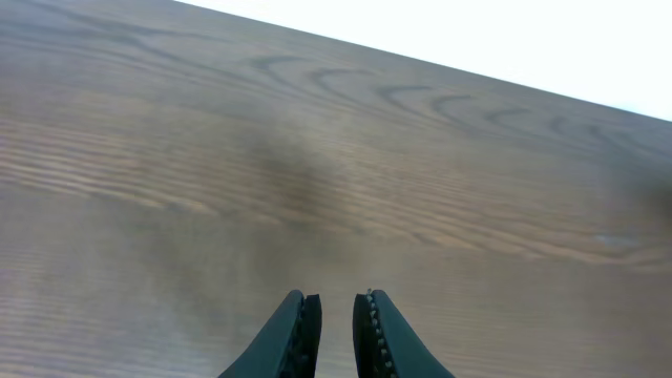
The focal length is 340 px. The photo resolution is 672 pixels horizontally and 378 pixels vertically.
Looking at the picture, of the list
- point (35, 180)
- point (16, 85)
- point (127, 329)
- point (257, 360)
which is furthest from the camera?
point (16, 85)

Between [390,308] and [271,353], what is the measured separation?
3.0 centimetres

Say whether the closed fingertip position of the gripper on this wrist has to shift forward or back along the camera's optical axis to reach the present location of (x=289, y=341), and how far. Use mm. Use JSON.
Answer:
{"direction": "back", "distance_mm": 26}

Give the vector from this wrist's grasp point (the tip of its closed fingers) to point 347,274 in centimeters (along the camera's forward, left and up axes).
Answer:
(30.3, -1.1, -6.6)

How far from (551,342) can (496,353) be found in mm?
83

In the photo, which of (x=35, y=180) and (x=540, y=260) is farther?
(x=540, y=260)

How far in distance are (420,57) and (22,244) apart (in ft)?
2.007

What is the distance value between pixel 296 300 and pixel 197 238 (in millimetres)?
325

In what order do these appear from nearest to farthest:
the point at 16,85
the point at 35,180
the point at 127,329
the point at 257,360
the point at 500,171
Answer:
the point at 257,360 → the point at 127,329 → the point at 35,180 → the point at 16,85 → the point at 500,171

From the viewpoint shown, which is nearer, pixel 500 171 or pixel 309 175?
pixel 309 175

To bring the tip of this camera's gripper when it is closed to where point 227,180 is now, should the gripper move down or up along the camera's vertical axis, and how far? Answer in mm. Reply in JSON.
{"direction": "up", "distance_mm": 45}

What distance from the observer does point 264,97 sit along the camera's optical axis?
488 mm

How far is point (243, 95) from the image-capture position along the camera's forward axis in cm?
48.1

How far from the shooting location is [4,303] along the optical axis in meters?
0.308

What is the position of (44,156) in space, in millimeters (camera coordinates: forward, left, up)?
(375, 327, 36)

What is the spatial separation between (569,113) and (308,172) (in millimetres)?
537

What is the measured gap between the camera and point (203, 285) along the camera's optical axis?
13.98 inches

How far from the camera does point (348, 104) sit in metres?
0.520

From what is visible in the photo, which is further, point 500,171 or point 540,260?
point 500,171

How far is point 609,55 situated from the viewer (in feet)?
1.949

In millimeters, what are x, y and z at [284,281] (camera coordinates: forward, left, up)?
(376, 60, -102)

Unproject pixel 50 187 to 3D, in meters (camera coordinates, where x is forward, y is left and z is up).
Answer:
(0.362, 0.309, 0.002)

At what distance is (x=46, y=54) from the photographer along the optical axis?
43.6 centimetres

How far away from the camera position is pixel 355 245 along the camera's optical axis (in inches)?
16.43

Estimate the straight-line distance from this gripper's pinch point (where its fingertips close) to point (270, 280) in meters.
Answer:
0.295

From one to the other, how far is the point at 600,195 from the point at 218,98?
24.53 inches

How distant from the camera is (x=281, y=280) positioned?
0.376 metres
